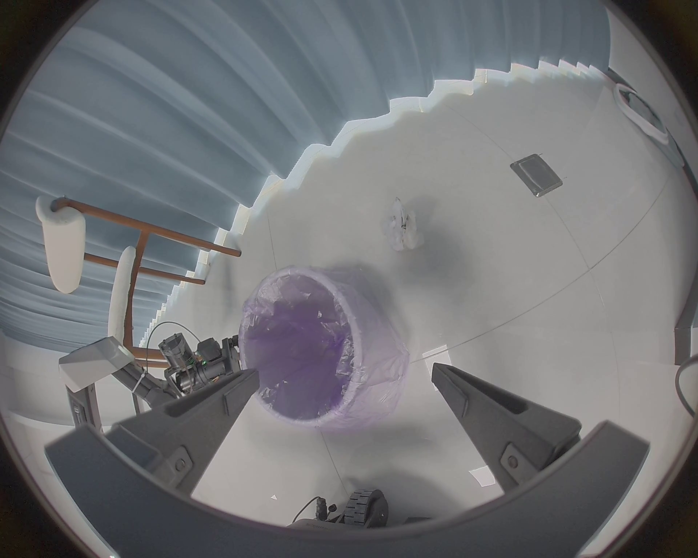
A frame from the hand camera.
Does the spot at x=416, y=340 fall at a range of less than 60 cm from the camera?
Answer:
Yes
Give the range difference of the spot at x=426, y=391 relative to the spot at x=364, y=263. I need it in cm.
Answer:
-12.7 cm
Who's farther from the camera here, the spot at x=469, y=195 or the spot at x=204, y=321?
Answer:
The spot at x=204, y=321
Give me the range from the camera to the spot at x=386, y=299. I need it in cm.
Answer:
44.4 cm
